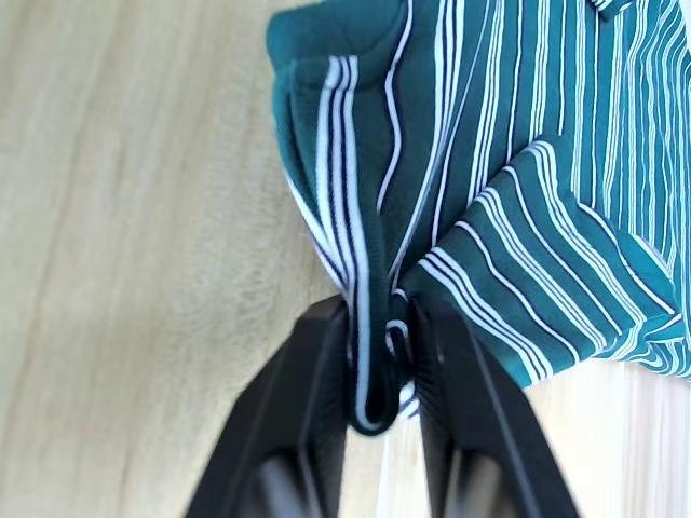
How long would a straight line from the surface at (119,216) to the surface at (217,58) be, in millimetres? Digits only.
55
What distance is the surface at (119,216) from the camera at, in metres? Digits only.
0.089
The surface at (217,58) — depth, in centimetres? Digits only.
9.9
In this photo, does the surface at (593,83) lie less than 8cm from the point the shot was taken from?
No.
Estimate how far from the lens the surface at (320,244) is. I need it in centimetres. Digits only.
9.3
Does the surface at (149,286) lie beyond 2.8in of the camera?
Yes.
